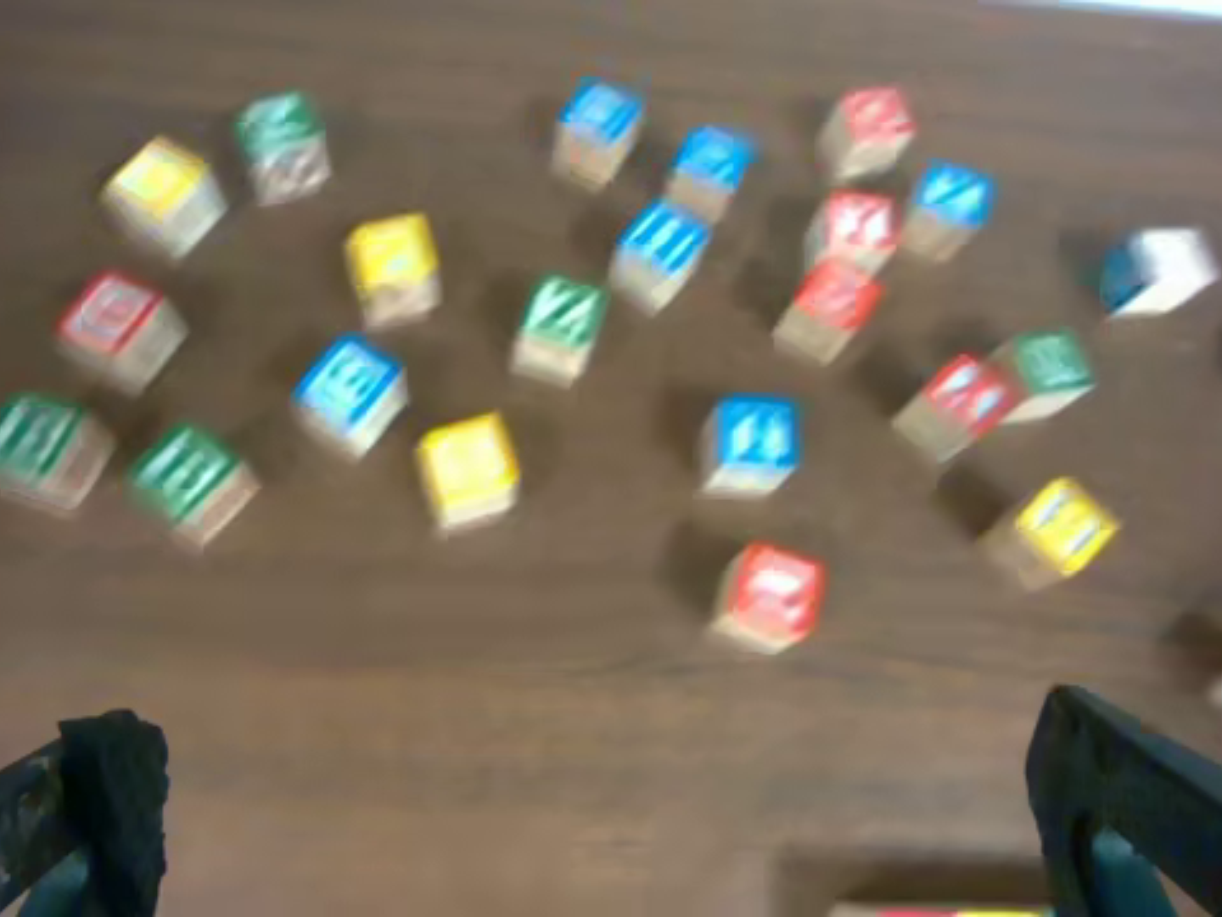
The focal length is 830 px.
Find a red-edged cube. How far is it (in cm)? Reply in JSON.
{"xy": [770, 594], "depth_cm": 31.6}
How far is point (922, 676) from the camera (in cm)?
34.0
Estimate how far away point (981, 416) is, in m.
0.355
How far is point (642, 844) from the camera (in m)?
0.306
